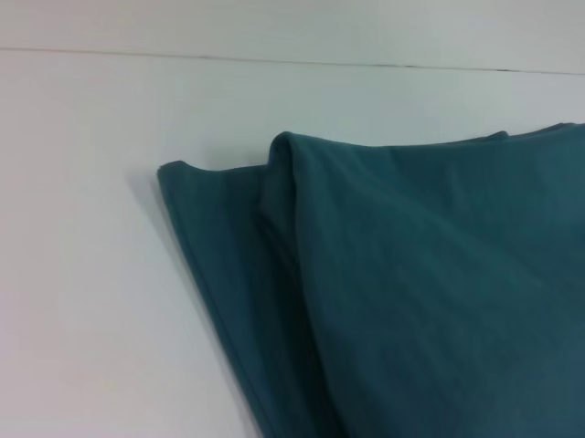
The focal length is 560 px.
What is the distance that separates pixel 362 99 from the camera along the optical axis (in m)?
0.40

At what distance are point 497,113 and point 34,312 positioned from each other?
1.235 feet

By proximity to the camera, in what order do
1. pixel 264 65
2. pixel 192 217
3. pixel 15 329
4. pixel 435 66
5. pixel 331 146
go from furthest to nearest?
pixel 435 66 > pixel 264 65 > pixel 331 146 > pixel 192 217 > pixel 15 329

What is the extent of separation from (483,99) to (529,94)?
65 millimetres

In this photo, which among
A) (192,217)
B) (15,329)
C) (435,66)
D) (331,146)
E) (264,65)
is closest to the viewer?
(15,329)

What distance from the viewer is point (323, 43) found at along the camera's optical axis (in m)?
0.43

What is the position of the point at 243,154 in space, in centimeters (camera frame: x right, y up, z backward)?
(-2.5, 4.0, -32.1)

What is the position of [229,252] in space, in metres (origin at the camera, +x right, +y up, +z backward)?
(-0.026, -0.014, -0.258)

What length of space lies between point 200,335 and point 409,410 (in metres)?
0.09

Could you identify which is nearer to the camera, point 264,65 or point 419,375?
point 419,375

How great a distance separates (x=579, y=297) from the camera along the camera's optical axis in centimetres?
29.7

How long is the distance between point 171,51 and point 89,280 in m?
0.18

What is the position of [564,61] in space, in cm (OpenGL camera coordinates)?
(28.2, 16.5, -57.2)

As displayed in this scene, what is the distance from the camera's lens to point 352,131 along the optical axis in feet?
1.21

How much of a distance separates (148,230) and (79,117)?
0.08 m

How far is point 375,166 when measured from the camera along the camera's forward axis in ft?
1.06

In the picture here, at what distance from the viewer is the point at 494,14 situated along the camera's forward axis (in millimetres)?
585

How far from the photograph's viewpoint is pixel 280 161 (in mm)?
283

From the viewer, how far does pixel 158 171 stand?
0.27 metres

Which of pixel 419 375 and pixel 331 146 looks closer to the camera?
pixel 419 375

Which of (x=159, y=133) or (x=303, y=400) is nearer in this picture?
(x=303, y=400)

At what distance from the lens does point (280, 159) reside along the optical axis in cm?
28.4

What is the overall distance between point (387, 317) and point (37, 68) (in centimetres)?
23.2
